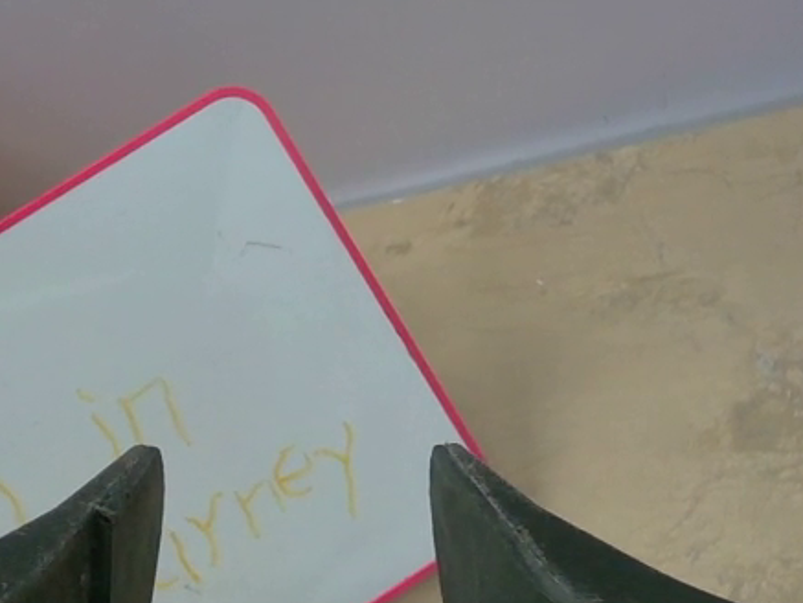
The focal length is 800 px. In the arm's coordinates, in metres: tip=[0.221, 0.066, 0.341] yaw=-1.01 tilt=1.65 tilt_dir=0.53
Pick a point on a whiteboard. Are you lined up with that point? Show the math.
Whiteboard: at (162, 315)
Going straight down, the gripper lands: below the image
Offset right in the image ≈ -0.138 m
Offset up in the image ≈ 0.240 m
Image right, in the arm's axes = (cos(yaw), sin(yaw)) = (cos(-1.01), sin(-1.01)) = (0.532, -0.847)
Image up, in the arm's axes = (-sin(yaw), cos(yaw)) = (0.847, 0.532)
Move = offset right × image right + offset up × image up = -0.138 × (0.532, -0.847) + 0.240 × (0.847, 0.532) = (0.130, 0.245) m
Goal = tip + move = (0.221, 0.066) + (0.130, 0.245) = (0.351, 0.311) m
Length of the move = √(0.130² + 0.245²) = 0.277 m
Lined up (within 0.02 m)? 0.277 ≥ 0.02, so no
